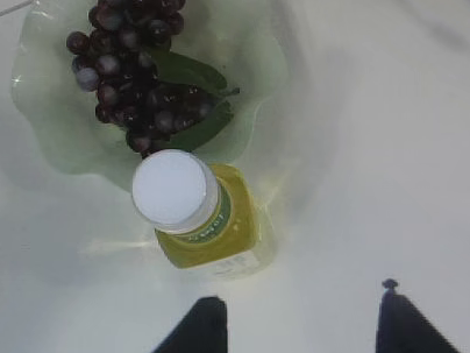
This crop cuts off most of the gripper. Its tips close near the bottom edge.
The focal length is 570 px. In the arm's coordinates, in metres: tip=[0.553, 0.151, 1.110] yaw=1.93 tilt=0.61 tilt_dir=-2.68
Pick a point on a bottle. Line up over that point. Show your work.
Bottle: pixel (199, 205)
Spot straight below the gripper: (323, 327)
Error right in the image ~ -0.057 m
Error up in the image ~ 0.058 m
Image right, in the arm's axes = (cos(yaw), sin(yaw)) = (cos(1.93), sin(1.93)) = (-0.352, 0.936)
Image up, in the arm's axes = (-sin(yaw), cos(yaw)) = (-0.936, -0.352)
Move = error right * image right + error up * image up = -0.057 * (-0.352, 0.936) + 0.058 * (-0.936, -0.352) = (-0.034, -0.074) m
New position = tip + move = (0.553, 0.151) + (-0.034, -0.074) = (0.519, 0.077) m
Distance to move = sqrt((-0.034)**2 + (-0.074)**2) = 0.081 m
Lined up before moving (within 0.02 m)? 0.081 >= 0.02, so no
